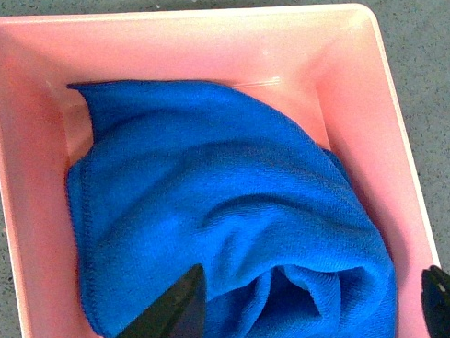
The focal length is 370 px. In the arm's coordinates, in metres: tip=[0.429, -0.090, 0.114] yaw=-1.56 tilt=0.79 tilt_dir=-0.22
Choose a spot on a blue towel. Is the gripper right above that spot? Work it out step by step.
Blue towel: at (222, 235)
Spot straight below the gripper: (236, 279)
Offset right in the picture ≈ -0.011 m
Offset up in the picture ≈ 0.029 m
Picture right, in the arm's axes = (cos(yaw), sin(yaw)) = (cos(-1.56), sin(-1.56)) = (0.011, -1.000)
Picture up, in the arm's axes = (-sin(yaw), cos(yaw)) = (1.000, 0.011)
Move = offset right · picture right + offset up · picture up = -0.011 · (0.011, -1.000) + 0.029 · (1.000, 0.011) = (0.029, 0.011) m
New position = tip + move = (0.429, -0.090) + (0.029, 0.011) = (0.458, -0.079) m
Length of the move = √(0.029² + 0.011²) = 0.031 m
Lined up (within 0.02 m)? 0.031 ≥ 0.02, so no
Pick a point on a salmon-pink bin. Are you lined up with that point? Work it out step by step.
Salmon-pink bin: at (195, 33)
Spot straight below the gripper: (236, 279)
Offset right in the picture ≈ -0.038 m
Offset up in the picture ≈ 0.158 m
Picture right, in the arm's axes = (cos(yaw), sin(yaw)) = (cos(-1.56), sin(-1.56)) = (0.011, -1.000)
Picture up, in the arm's axes = (-sin(yaw), cos(yaw)) = (1.000, 0.011)
Move = offset right · picture right + offset up · picture up = -0.038 · (0.011, -1.000) + 0.158 · (1.000, 0.011) = (0.158, 0.040) m
New position = tip + move = (0.429, -0.090) + (0.158, 0.040) = (0.587, -0.050) m
Length of the move = √(0.158² + 0.040²) = 0.163 m
Lined up (within 0.02 m)? 0.163 ≥ 0.02, so no
